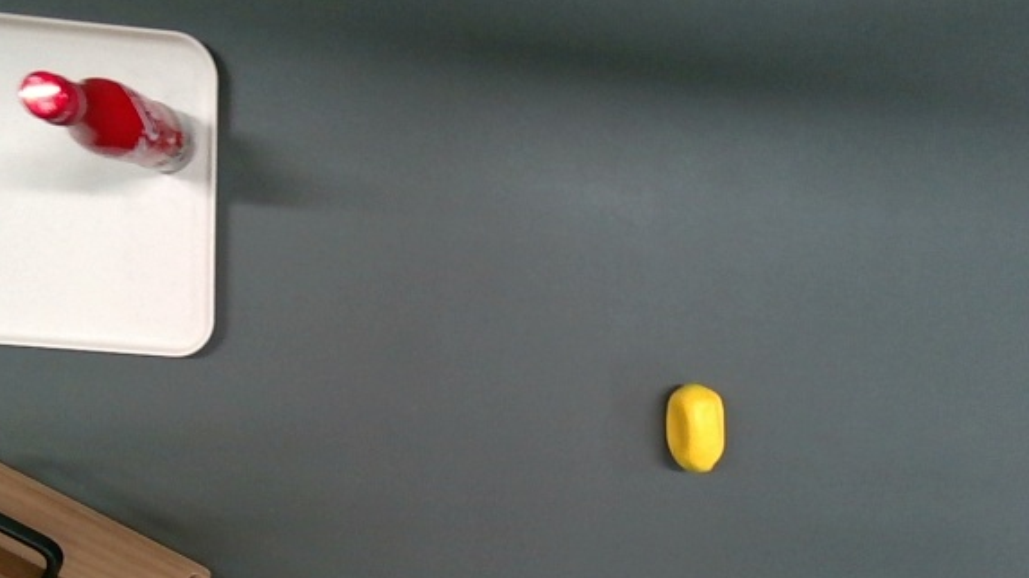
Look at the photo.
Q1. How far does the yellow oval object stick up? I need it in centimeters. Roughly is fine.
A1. 5 cm.

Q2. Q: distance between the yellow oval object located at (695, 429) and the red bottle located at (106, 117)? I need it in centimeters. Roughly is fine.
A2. 51 cm.

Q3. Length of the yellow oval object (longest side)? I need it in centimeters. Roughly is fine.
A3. 8 cm.

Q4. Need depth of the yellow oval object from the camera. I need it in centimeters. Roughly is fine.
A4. 61 cm.

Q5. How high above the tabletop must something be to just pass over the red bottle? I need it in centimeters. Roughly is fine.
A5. 18 cm.

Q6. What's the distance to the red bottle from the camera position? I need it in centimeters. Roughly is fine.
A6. 44 cm.

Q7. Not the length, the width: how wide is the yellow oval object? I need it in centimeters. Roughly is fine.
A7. 5 cm.

